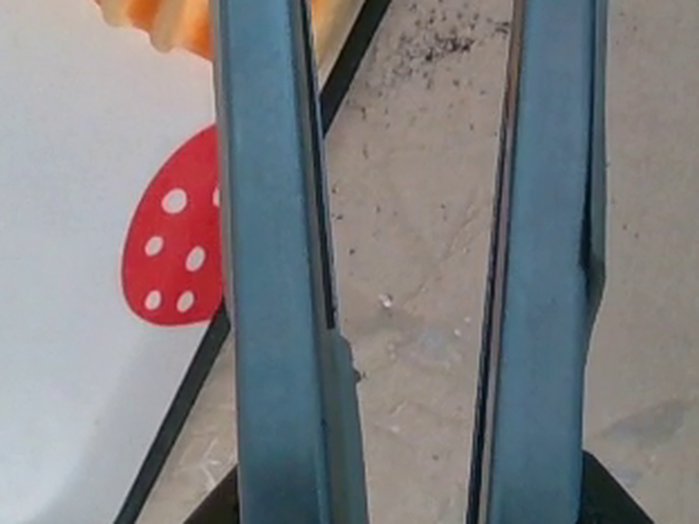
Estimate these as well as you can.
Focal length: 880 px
From the lens, the surface at (538, 25) is about 8.6 cm away.
In this image, the depth of the surface at (104, 435) is roughly 27.5 cm.
The additional distance from the camera to the surface at (691, 368), beyond the surface at (565, 265), is 21.3 cm.
The camera's distance to the surface at (173, 225) comes out to 27.1 cm.
